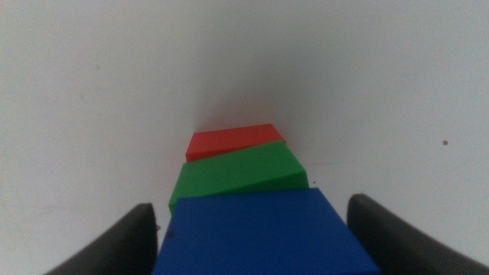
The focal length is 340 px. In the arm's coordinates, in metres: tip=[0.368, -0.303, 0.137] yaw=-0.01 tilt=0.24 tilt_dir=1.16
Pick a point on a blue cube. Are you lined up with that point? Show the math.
Blue cube: pixel (260, 234)
Going straight down, the gripper lands at: (259, 222)
Gap right in the image ≈ -0.002 m
Gap up in the image ≈ 0.005 m (measured parallel to the ground, though from here the point appears below the landing spot)
Image right, in the arm's axes = (cos(yaw), sin(yaw)) = (cos(-0.01), sin(-0.01)) = (1.000, -0.010)
Image up, in the arm's axes = (-sin(yaw), cos(yaw)) = (0.010, 1.000)
Move = gap right × image right + gap up × image up = -0.002 × (1.000, -0.010) + 0.005 × (0.010, 1.000) = (-0.002, 0.005) m
Goal = tip + move = (0.368, -0.303) + (-0.002, 0.005) = (0.366, -0.298) m
Distance to move = √((-0.002)² + 0.005²) = 0.005 m
Lined up (within 0.02 m)? 0.005 < 0.02, so yes
